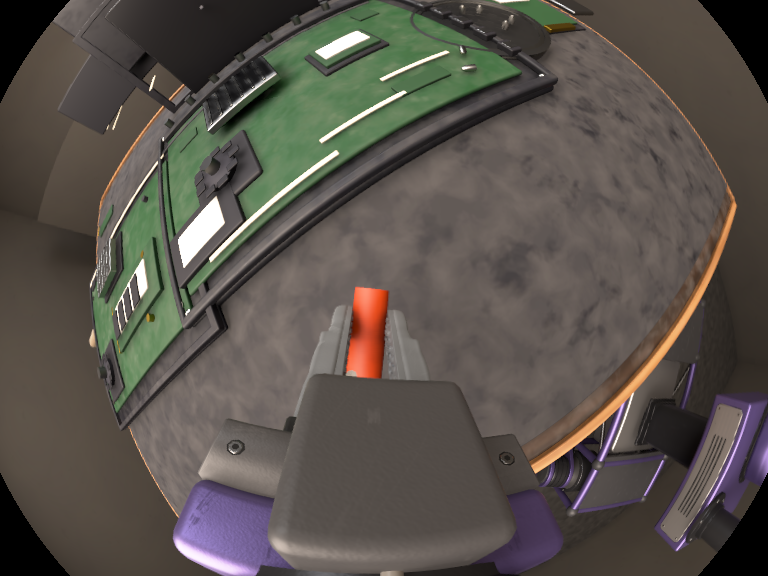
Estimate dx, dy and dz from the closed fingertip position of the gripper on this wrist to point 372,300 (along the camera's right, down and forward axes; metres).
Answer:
(0.003, -0.013, -0.011)

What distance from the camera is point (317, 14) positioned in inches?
13.66

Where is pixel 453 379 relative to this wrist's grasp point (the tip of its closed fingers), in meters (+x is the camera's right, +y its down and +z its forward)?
(0.088, 0.082, 0.102)

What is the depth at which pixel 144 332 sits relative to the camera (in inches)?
14.12

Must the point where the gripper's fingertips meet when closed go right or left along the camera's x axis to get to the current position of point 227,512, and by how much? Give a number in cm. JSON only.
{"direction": "left", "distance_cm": 2.0}

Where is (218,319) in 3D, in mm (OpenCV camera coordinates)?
(-242, 46, 319)

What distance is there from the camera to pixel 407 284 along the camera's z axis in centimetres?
29.0

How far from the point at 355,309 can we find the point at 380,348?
0.029m

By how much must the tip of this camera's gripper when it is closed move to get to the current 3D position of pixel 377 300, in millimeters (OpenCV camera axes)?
(6, -13, -11)

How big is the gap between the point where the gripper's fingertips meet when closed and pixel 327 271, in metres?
0.160

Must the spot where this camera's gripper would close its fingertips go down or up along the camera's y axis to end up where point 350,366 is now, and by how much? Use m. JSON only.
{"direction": "down", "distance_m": 0.029}

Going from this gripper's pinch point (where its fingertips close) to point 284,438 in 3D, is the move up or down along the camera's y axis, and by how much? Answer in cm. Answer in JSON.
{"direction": "down", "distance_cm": 1.6}

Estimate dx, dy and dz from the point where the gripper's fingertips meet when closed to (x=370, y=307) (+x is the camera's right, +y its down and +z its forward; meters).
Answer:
(0.002, -0.009, -0.012)

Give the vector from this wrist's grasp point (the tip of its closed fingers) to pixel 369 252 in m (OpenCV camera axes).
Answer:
(-0.007, -0.063, 0.135)

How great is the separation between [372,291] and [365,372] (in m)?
0.050

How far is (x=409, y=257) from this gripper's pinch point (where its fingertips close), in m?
0.142

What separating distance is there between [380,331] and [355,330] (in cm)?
1.6

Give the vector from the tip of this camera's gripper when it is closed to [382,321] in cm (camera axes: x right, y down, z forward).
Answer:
(0.9, 0.0, -0.8)

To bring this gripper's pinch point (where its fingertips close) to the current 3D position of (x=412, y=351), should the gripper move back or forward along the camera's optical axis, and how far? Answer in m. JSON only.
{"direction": "back", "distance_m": 0.048}

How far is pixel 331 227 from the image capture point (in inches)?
12.42
